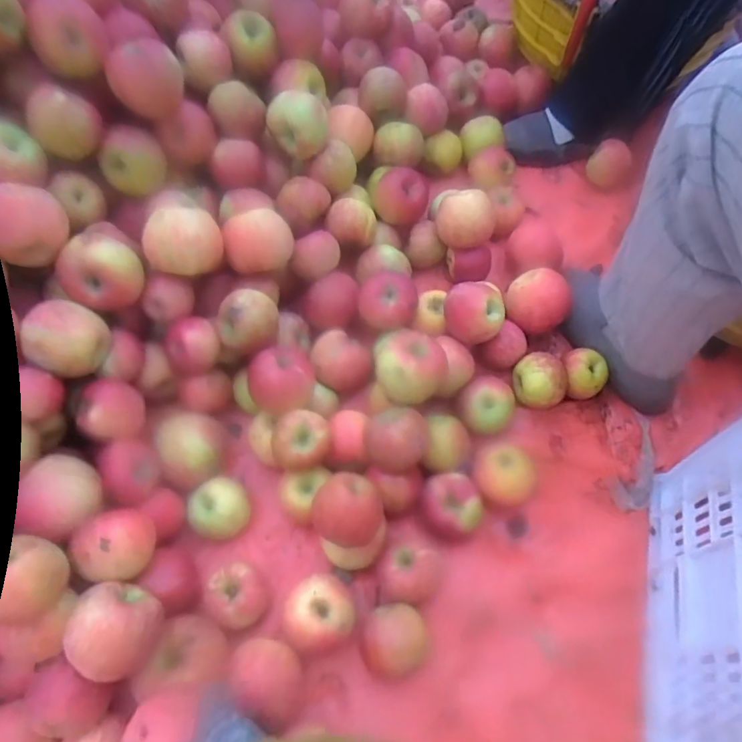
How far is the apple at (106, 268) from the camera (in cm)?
58.0
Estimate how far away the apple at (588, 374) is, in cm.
70.2
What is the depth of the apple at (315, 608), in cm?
57.2
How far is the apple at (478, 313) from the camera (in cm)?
68.5
